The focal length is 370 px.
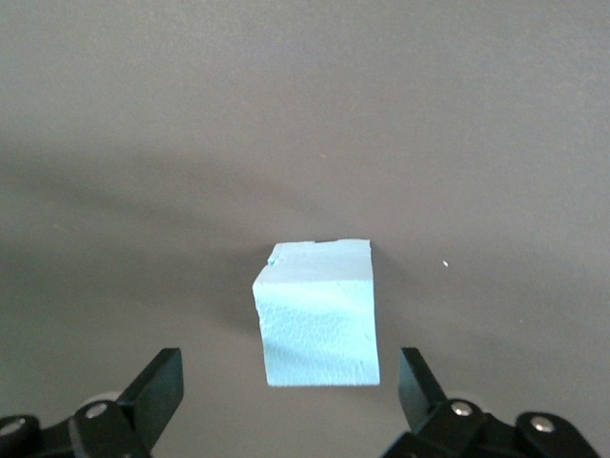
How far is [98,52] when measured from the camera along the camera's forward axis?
21.2cm

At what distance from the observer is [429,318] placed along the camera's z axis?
0.242m

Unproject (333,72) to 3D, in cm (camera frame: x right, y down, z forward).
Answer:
(1.4, -8.8, 20.5)

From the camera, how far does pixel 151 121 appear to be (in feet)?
0.724

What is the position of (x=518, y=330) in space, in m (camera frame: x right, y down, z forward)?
(0.139, 0.066, 0.240)

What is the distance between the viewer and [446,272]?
23.2cm

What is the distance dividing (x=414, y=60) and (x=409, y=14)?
23 mm

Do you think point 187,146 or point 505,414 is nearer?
point 187,146

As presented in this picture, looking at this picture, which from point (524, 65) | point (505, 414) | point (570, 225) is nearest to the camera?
point (524, 65)

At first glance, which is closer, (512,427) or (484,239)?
(512,427)

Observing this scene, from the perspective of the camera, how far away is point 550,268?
22.6 cm

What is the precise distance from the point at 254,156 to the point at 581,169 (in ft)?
0.620

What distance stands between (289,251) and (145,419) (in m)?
0.123

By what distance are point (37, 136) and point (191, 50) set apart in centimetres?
11.4

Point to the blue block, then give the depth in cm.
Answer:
(317,315), 18.3 cm

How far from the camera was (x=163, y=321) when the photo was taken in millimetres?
259

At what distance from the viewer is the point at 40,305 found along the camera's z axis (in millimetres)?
263

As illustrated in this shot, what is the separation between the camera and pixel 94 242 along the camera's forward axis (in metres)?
0.246
